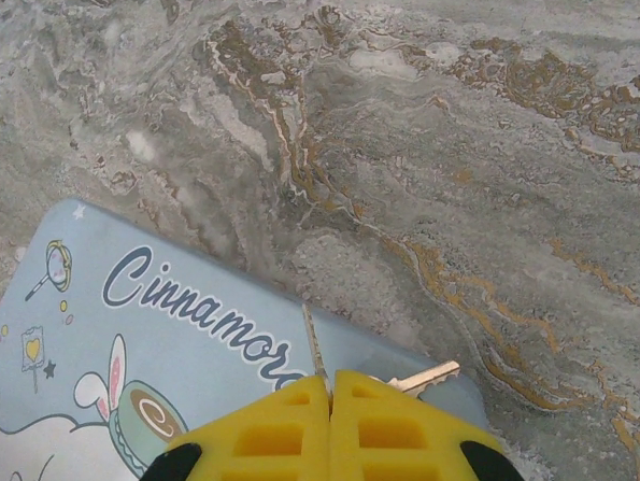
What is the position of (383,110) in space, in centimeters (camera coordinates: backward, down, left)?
(-20.5, -6.4, -3.1)

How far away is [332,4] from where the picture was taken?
0.235 m

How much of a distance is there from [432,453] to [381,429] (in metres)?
0.013

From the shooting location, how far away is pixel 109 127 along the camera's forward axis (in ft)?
0.926

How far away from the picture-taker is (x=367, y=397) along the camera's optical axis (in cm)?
8.1

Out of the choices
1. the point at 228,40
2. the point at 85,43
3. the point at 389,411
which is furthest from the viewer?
the point at 85,43

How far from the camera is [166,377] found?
138 mm

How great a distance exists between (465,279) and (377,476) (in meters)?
0.124

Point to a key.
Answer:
(315, 345)

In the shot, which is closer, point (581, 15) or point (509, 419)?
point (509, 419)

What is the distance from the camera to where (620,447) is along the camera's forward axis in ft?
0.455

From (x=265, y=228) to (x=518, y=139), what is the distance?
0.407 feet

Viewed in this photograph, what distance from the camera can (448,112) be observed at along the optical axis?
19.1 cm

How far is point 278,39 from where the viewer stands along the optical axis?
0.244 m

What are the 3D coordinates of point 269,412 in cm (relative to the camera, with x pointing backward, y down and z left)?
(-7.5, 3.0, 0.9)

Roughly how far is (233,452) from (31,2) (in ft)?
1.486

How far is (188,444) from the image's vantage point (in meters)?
0.065

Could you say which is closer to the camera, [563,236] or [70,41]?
[563,236]
